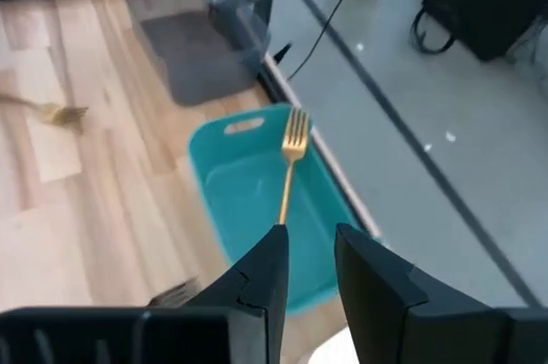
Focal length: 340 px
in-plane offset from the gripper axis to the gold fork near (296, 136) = 0.4 centimeters to the right, 3.5 centimeters down
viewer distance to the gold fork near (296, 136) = 38.3 centimeters
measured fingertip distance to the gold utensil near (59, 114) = 41.7 centimeters
